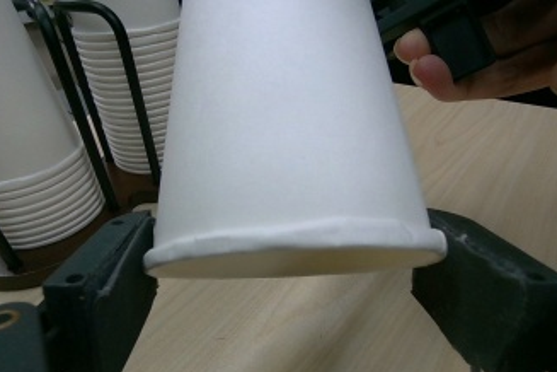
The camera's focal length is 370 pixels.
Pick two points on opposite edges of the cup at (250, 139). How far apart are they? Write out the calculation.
True size ≈ 5.2 cm
Endpoints: (166, 139), (406, 139)
Size in the image = 406 - 166 = 240 px
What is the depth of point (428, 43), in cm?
15.4
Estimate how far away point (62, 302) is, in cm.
6.5
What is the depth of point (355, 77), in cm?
7.5
